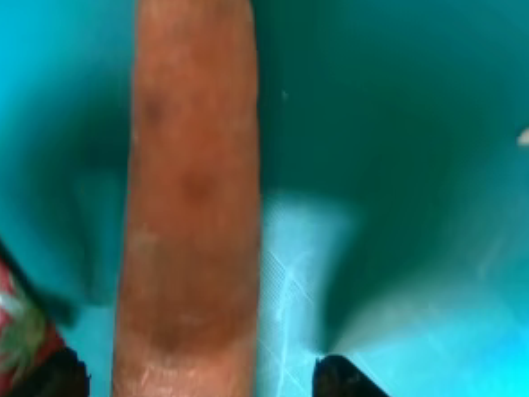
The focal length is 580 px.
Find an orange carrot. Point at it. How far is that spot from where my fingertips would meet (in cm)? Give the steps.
Where the fingertips would meet: pixel (194, 381), depth ≈ 9.5 cm
Orange carrot: pixel (189, 282), depth ≈ 8.3 cm
Forward = object depth − fingertip depth = 8.3 − 9.5 = -1.2 cm
Right of the fingertips ≈ -0.1 cm
Down from the fingertips ≈ -1.8 cm
Total distance = √(forward² + right² + down²) = √((-1.2)² + (-0.1)² + (-1.8)²) = 2.2 cm
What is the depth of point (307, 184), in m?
0.092
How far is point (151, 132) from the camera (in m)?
0.081
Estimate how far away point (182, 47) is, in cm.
7.7
